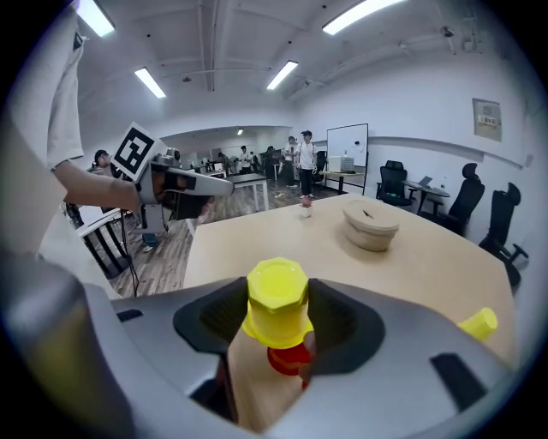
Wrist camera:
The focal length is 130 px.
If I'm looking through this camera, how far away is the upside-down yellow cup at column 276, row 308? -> 0.07 metres
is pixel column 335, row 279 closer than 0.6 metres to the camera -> Yes
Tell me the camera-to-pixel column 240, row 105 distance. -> 3.20 metres
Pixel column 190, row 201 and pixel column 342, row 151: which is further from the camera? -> Pixel column 342, row 151
